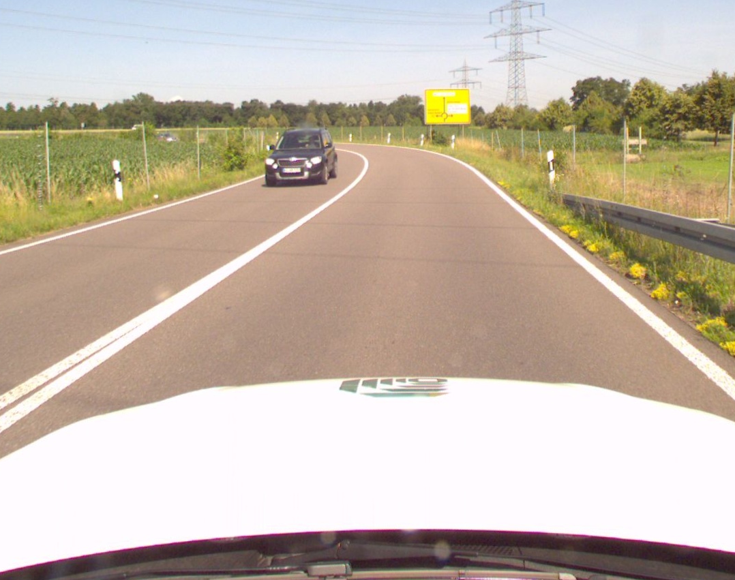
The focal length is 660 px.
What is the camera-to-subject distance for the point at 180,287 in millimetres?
6654

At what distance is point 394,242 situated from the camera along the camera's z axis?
901 centimetres

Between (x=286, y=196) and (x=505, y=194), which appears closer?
(x=505, y=194)

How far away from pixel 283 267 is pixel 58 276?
244cm

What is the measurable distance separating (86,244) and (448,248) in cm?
502

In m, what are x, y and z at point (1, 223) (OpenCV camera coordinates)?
(-6.04, -1.11, 11.15)

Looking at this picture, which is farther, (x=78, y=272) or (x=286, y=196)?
(x=286, y=196)

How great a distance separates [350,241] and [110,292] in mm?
3337

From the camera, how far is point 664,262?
6975 millimetres

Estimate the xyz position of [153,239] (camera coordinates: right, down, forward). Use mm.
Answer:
(-3106, -748, 9771)

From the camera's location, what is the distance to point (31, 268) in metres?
8.03

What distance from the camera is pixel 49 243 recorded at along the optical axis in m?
9.87

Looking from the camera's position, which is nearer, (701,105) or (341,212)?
(341,212)

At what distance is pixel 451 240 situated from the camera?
8970 millimetres

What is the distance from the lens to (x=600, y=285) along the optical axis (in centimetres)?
644

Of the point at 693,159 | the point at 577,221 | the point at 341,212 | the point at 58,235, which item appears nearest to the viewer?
the point at 577,221

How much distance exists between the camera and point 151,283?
6.92 metres

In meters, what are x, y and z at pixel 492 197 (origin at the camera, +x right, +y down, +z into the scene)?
(2.68, -1.95, 14.05)

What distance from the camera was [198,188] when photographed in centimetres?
1818

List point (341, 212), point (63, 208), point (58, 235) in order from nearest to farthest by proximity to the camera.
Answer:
1. point (58, 235)
2. point (341, 212)
3. point (63, 208)

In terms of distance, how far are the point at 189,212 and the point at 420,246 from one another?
6.18m

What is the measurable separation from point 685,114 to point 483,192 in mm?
63703

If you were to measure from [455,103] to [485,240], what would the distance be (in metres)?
41.4
